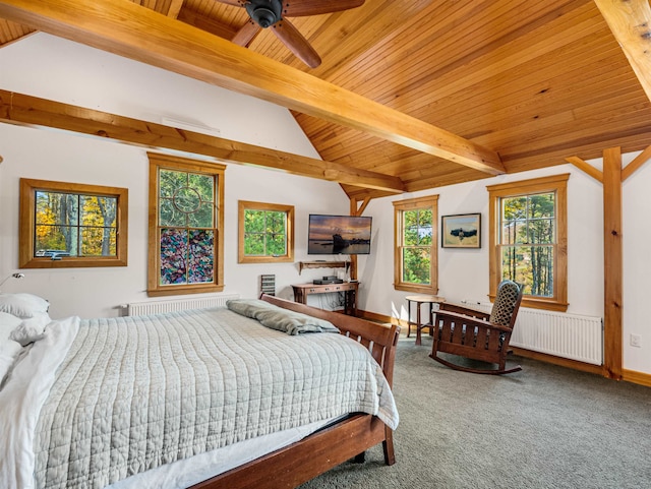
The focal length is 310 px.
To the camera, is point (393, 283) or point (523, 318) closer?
point (523, 318)

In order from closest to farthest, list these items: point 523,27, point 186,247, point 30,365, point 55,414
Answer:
point 55,414 → point 30,365 → point 523,27 → point 186,247

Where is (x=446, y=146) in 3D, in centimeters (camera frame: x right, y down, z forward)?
(129, -105, 332)

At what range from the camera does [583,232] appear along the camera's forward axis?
355 centimetres

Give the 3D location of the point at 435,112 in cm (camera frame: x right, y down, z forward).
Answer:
(140, -168, 393)

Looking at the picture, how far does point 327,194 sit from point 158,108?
307cm

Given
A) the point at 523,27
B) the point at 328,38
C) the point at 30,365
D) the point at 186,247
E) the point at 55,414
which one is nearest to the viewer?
the point at 55,414

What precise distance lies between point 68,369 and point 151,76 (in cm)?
427

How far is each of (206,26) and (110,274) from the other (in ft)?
11.0

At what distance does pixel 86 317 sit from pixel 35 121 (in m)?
2.30

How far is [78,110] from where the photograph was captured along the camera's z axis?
2.82 meters

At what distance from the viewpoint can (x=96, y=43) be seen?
1.65 m

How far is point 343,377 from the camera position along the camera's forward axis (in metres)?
1.72

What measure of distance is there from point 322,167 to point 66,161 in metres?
3.15

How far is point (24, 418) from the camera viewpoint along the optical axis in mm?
995

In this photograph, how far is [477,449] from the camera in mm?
2025

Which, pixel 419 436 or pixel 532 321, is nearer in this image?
pixel 419 436

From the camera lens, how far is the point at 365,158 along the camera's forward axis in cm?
543

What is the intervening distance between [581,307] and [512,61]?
2.80m

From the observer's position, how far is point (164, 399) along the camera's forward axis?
1.24 meters

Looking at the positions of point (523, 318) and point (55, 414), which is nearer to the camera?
point (55, 414)

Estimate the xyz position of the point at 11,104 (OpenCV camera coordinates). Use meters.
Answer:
(-2.59, -1.16, 2.56)

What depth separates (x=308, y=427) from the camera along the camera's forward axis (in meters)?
1.58
